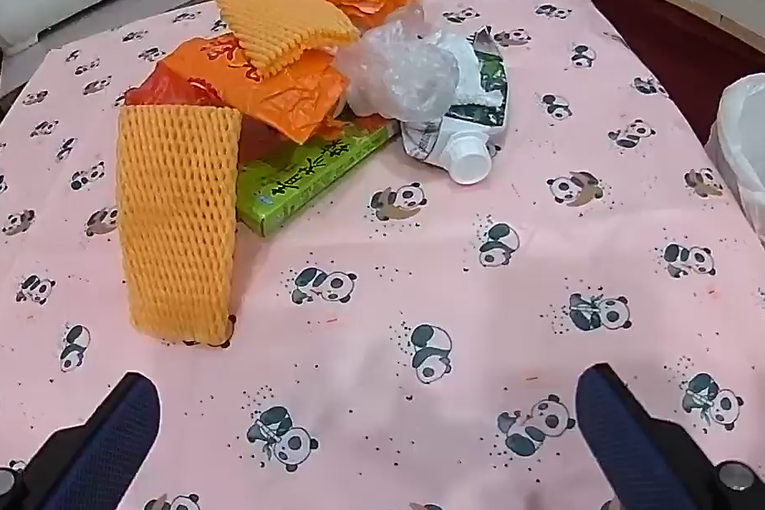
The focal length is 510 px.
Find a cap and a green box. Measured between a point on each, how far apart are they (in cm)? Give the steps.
Cap: pixel (466, 157), depth ≈ 30.5 cm
Green box: pixel (281, 183), depth ≈ 32.2 cm
Gap across the image ≈ 11.6 cm
Depth gap = 32.2 − 30.5 = 1.7 cm
Total distance = √(gap across the image² + depth gap²) = √(11.6² + 1.7²) = 11.7 cm
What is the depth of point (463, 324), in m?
0.262
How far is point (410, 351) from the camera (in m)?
0.254
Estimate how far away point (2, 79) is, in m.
0.636
